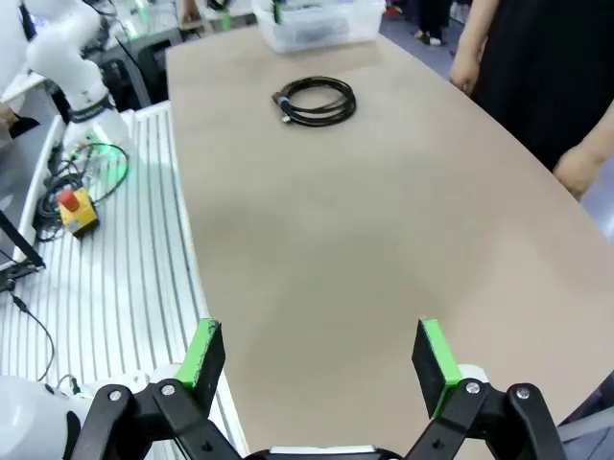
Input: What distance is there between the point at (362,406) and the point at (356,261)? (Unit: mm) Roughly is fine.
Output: Around 175 millimeters
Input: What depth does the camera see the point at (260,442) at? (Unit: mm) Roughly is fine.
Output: Around 294 millimeters
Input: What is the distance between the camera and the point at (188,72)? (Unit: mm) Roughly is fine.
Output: Around 773 millimeters
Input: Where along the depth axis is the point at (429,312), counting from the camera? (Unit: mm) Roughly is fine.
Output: Around 369 millimeters
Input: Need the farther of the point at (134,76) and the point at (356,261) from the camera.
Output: The point at (134,76)
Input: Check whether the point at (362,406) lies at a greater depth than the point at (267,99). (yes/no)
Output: No
